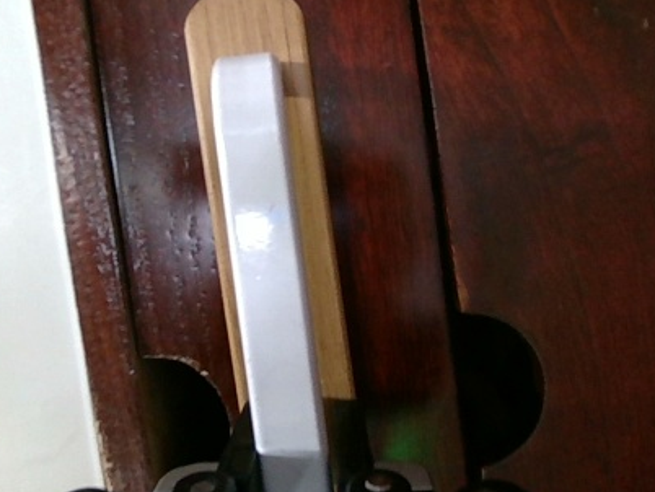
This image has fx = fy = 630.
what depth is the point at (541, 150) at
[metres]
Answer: 0.157 meters
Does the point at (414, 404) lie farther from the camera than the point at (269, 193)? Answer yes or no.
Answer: yes
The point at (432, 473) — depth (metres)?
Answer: 0.168 meters
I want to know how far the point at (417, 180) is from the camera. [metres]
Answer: 0.158 meters
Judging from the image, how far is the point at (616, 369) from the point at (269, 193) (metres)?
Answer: 0.104 meters
